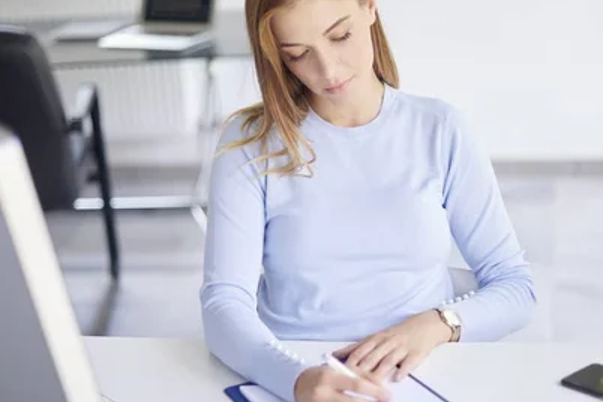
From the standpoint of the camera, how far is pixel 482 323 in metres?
1.61

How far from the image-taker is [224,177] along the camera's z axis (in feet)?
5.50

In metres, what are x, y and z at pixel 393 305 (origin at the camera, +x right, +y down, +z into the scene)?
(0.13, 0.15, 1.70)

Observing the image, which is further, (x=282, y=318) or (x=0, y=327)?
(x=282, y=318)

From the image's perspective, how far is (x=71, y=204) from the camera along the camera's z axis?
10.6 feet

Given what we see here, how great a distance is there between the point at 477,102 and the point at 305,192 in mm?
2953

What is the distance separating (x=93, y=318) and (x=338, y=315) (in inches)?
74.6

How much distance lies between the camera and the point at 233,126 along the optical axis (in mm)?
1728

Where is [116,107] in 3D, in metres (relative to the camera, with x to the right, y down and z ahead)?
(-0.73, -0.37, 4.74)

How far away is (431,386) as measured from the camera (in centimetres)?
138

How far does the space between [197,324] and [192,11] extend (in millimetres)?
1012

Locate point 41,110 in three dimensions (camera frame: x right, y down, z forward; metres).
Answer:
(-0.68, -0.24, 3.13)

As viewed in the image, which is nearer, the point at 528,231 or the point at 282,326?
the point at 282,326

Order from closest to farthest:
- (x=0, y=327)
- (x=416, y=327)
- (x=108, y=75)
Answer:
(x=0, y=327) → (x=416, y=327) → (x=108, y=75)

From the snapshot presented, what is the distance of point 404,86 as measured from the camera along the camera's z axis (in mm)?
4584

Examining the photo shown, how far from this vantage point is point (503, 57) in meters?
4.47

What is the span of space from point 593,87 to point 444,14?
622 mm

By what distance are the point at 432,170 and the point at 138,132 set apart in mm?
3162

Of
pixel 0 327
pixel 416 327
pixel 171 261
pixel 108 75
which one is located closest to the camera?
pixel 0 327

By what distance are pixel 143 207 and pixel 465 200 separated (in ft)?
8.65

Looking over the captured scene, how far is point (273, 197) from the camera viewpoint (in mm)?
1696

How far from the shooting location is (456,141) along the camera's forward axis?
5.67 ft
